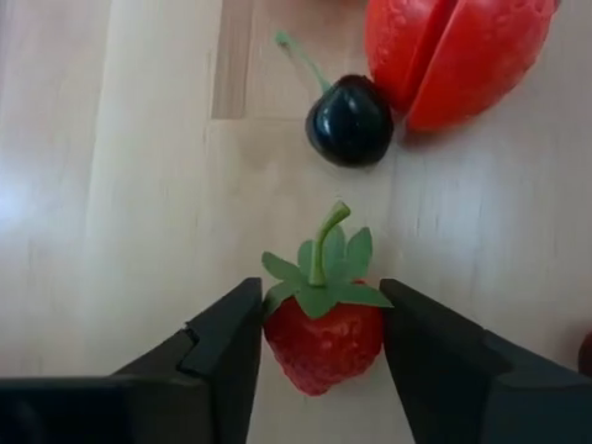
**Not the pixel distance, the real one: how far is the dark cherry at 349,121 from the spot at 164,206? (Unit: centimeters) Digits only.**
6.9

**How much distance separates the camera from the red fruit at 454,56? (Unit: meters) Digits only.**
0.089

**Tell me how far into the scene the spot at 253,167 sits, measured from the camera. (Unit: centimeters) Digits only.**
13.1

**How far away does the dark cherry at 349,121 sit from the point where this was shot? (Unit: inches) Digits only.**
4.2

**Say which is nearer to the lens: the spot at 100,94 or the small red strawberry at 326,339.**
small red strawberry at 326,339

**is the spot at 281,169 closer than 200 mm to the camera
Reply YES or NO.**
YES

